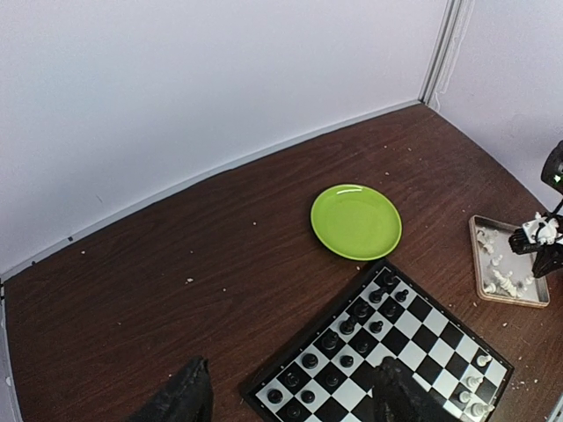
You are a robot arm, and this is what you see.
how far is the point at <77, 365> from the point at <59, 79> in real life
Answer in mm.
399

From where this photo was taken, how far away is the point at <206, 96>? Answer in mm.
450

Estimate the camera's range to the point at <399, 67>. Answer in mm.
645

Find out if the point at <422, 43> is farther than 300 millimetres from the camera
Yes.

